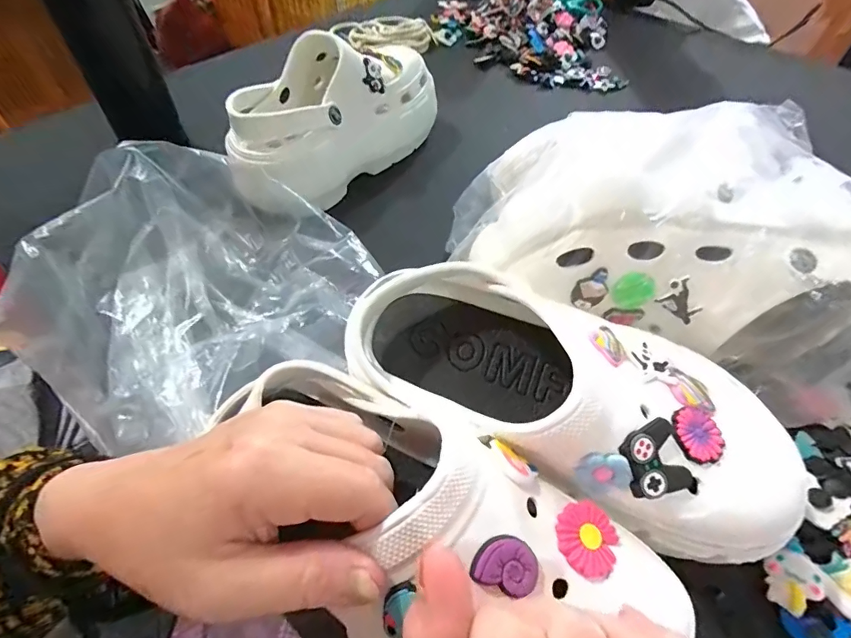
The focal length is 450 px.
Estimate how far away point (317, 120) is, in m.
0.385
